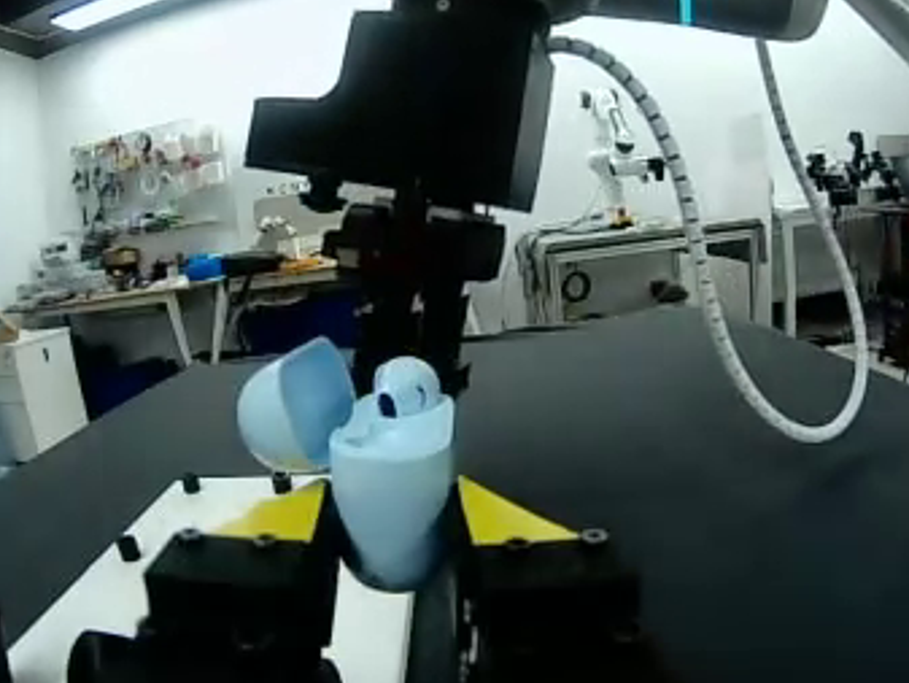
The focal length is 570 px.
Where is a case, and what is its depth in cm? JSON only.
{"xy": [395, 495], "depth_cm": 10.5}
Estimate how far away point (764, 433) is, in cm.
29.0
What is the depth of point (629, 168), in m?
2.442
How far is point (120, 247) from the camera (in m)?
3.274
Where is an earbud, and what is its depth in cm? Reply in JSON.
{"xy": [411, 381], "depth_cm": 12.0}
